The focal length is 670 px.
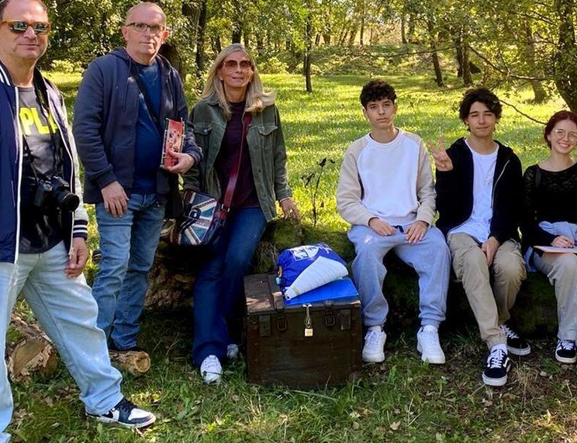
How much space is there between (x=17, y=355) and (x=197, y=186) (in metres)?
1.50

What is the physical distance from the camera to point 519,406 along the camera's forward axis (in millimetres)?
3789

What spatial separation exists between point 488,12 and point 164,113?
2.65m

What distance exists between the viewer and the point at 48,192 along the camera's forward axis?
10.4ft

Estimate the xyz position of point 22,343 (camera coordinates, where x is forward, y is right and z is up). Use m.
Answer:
(4.11, -1.60, -0.73)

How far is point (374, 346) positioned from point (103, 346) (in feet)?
5.56

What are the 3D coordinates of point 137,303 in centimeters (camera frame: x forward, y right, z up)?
(436, -97, -53)

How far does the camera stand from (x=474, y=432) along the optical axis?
11.8 feet

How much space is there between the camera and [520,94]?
5.64 metres

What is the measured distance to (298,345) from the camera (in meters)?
4.06

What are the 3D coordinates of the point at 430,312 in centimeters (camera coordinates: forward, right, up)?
(439, 94, -60)

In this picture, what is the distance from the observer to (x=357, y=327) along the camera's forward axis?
407 cm

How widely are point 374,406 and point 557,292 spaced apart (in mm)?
1392

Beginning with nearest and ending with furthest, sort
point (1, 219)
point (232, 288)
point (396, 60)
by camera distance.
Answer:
point (1, 219)
point (232, 288)
point (396, 60)

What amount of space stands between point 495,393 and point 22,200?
9.19 ft

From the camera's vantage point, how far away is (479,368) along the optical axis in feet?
13.8

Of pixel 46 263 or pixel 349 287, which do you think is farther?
pixel 349 287

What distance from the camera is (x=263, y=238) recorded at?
496 centimetres

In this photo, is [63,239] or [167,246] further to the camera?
[167,246]

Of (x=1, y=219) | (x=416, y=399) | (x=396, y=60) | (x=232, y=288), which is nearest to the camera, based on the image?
(x=1, y=219)

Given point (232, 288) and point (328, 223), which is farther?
point (328, 223)

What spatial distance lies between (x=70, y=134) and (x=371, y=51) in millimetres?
3132

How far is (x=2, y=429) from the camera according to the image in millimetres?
3273
